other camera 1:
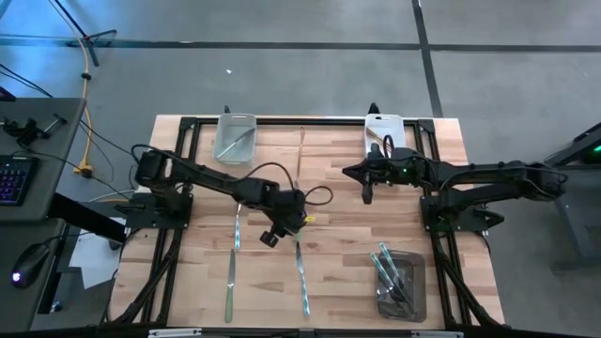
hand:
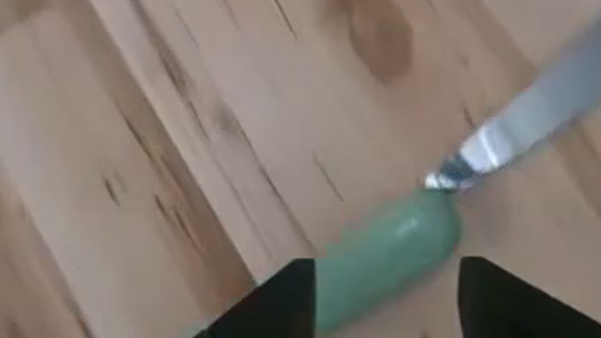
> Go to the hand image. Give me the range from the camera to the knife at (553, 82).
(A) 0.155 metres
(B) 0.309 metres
(A) 0.155 metres
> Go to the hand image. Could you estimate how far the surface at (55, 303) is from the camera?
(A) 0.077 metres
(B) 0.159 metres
(B) 0.159 metres
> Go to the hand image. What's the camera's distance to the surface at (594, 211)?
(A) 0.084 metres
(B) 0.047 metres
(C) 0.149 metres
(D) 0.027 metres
(C) 0.149 metres
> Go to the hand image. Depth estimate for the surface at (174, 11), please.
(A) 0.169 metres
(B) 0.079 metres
(A) 0.169 metres
